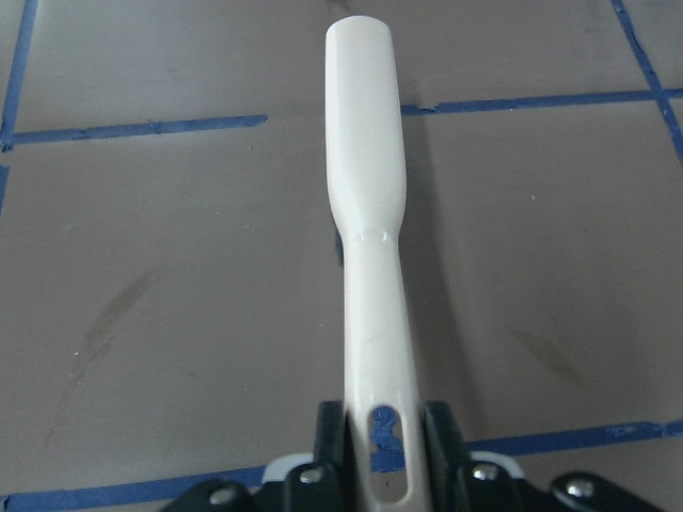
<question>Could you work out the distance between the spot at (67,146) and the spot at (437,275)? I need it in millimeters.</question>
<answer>Approximately 272 millimeters.</answer>
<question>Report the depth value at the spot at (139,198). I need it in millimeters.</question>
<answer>Approximately 334 millimeters.</answer>
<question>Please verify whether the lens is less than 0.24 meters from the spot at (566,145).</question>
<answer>No.</answer>
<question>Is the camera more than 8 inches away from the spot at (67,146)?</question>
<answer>Yes.</answer>
